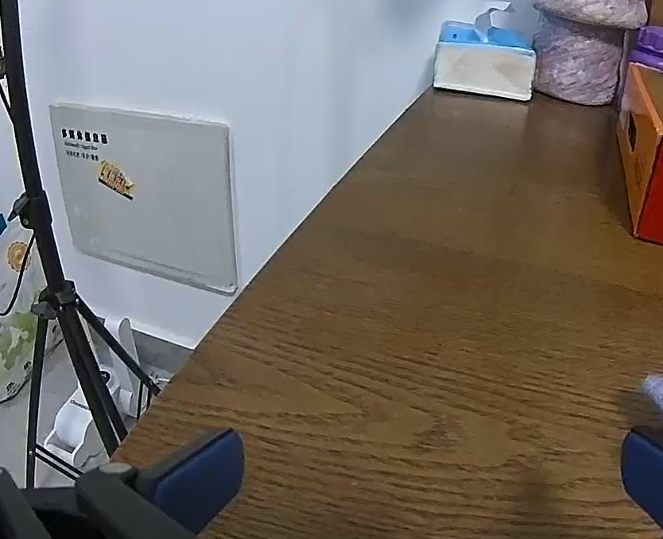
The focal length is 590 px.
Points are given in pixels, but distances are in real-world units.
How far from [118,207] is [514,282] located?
94.0 centimetres

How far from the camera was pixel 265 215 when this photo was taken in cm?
97.0

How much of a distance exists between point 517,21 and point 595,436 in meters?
0.585

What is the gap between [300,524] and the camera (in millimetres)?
185

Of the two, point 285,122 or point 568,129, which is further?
point 285,122

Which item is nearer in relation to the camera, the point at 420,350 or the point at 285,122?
the point at 420,350

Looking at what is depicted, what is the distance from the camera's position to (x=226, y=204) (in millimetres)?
978

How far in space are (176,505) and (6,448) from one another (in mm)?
1217

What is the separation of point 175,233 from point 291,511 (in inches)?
36.23

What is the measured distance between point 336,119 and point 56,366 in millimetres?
921

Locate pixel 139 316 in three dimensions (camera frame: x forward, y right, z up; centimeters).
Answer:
(123.9, -41.9, -9.9)

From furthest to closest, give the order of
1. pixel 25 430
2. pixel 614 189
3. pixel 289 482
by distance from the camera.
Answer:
pixel 25 430 > pixel 614 189 > pixel 289 482

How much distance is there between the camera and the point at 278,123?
2.856ft

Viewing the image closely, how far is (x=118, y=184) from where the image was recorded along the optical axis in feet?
3.449

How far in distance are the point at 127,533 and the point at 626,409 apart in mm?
213

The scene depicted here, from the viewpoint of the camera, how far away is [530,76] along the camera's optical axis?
548mm

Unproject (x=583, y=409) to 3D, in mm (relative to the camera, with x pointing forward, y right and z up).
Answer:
(224, 102, -58)

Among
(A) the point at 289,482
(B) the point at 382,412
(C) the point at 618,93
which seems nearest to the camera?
(A) the point at 289,482

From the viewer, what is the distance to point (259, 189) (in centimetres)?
94.7

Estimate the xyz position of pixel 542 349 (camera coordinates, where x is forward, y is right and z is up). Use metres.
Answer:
(0.256, 0.095, -0.036)

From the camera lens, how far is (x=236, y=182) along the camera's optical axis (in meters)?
0.957

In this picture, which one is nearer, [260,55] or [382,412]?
[382,412]

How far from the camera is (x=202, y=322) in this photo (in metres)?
1.166
